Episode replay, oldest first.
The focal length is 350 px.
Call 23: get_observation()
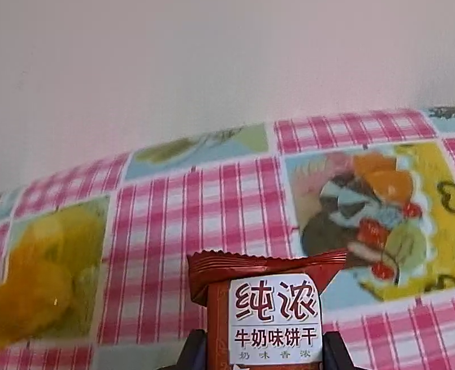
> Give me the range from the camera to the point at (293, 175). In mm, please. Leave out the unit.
235
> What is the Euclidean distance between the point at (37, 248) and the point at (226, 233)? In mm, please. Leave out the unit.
164
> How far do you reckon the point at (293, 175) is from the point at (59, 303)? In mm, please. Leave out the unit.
176
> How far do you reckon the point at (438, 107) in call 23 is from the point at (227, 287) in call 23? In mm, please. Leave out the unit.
259
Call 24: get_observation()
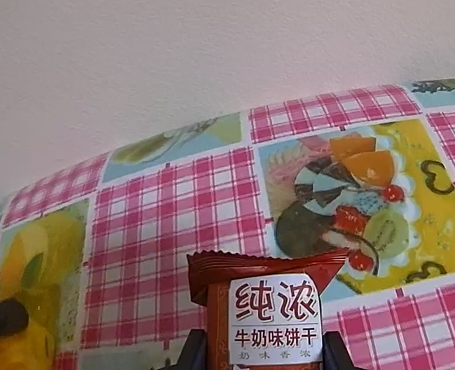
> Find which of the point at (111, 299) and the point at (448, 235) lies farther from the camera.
point at (111, 299)
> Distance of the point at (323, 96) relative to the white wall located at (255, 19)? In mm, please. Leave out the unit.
81
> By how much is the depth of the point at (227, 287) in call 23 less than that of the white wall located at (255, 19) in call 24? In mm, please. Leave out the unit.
112
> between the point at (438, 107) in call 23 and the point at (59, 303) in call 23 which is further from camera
point at (438, 107) in call 23
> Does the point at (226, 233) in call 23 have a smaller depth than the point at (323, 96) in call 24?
Yes.
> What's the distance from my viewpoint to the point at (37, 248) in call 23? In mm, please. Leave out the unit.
255
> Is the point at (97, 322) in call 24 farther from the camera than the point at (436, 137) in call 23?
No.
